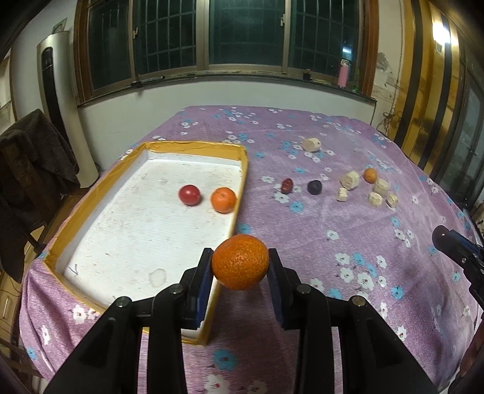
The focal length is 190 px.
Query: Turn this picture through a half turn: is the yellow-rimmed tray located at (130, 240) then on the left or right of it?
(1) left (2) right
Result: 2
Query: Which way, right or left, should you tell someone standing in front of the camera and facing it to turn so the yellow-rimmed tray located at (130, 240) is straight ahead?
(1) left (2) right
Result: 2
